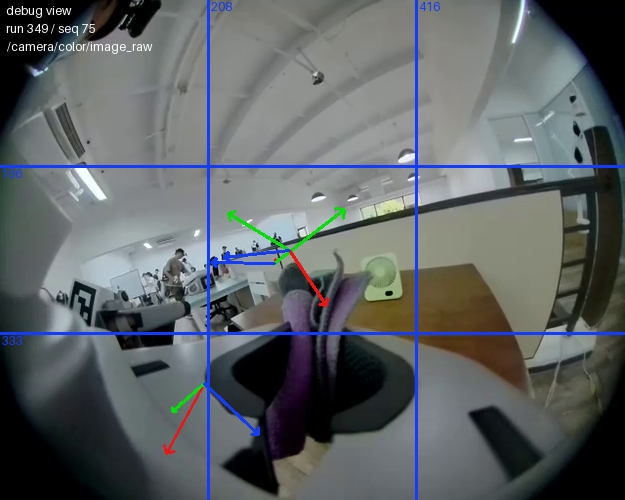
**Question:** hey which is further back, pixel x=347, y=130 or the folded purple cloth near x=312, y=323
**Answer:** pixel x=347, y=130

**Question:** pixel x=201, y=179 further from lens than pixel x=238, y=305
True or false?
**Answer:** true

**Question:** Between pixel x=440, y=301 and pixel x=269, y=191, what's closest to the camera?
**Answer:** pixel x=440, y=301

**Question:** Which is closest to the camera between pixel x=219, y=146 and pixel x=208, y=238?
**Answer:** pixel x=219, y=146

